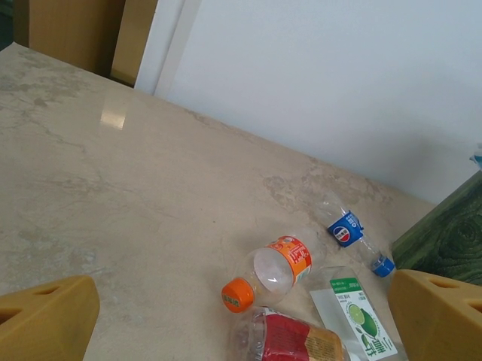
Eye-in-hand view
Input: side-to-side offset of the blue-labelled bottle at pixel (337, 218) from fingertips
Answer in a sentence.
Output: For the fingers to line up with the blue-labelled bottle at pixel (337, 218), the hand should shift 0.159 m right.
Input: From the fingertips, how far forward (along the gripper axis) is the blue-labelled bottle at pixel (337, 218)? Answer in a sentence.
Output: Projected onto the approach axis, the distance from the fingertips to the blue-labelled bottle at pixel (337, 218) comes to 0.334 m.
Input: Along the direction of approach, how far does the orange-cap bottle at pixel (269, 271) lie ahead of the tips? Answer in a sentence.
Output: Measured along the approach axis, the fingertips are short of the orange-cap bottle at pixel (269, 271) by 0.171 m.
